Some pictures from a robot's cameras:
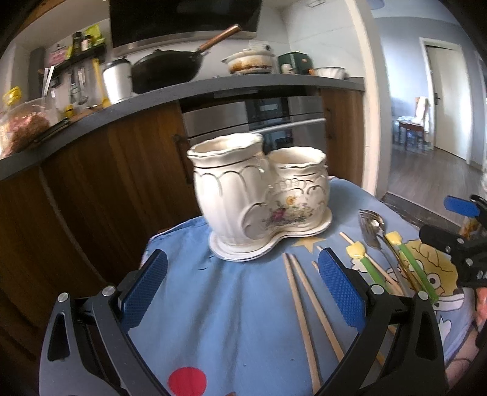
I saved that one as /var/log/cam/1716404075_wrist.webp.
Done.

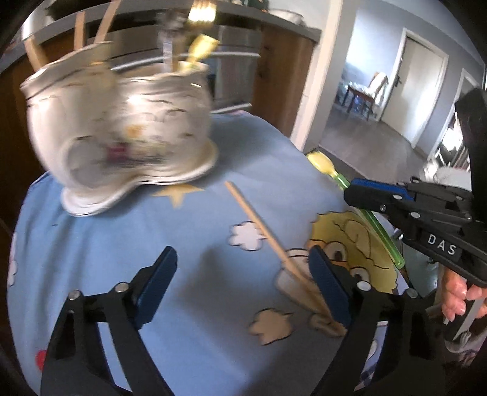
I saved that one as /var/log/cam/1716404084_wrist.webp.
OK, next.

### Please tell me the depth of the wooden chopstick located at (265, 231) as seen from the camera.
166 mm

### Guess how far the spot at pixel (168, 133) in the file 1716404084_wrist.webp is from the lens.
130 mm

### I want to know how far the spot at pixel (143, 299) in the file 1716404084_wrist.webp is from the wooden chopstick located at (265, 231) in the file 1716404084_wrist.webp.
122 mm

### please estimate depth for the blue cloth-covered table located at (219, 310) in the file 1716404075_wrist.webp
179 mm

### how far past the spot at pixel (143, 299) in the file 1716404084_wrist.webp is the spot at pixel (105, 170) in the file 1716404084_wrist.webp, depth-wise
62 mm

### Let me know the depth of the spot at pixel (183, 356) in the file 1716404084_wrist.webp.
89 mm

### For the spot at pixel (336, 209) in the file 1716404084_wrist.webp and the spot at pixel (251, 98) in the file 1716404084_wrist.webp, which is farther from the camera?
the spot at pixel (251, 98) in the file 1716404084_wrist.webp

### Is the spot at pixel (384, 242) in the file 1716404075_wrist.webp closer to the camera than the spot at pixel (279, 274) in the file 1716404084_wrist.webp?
nope

